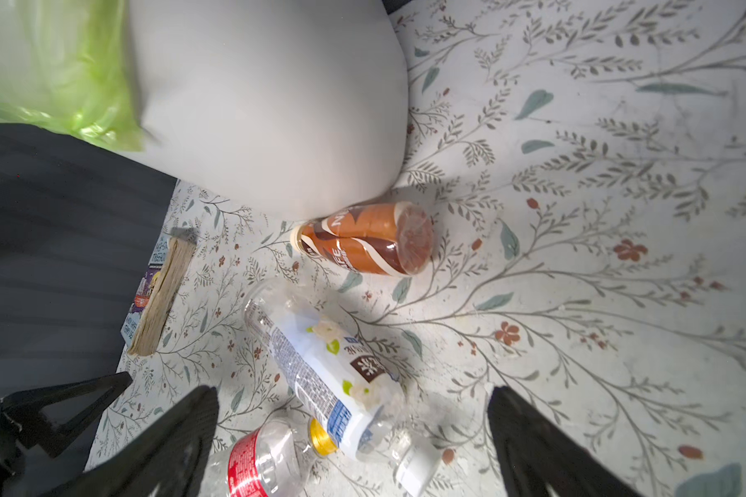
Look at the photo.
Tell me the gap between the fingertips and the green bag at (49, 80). 17.8cm
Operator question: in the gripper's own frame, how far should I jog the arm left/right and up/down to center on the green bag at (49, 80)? 13.1cm to the left, 9.3cm up
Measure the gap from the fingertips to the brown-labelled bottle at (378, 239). 13.4cm
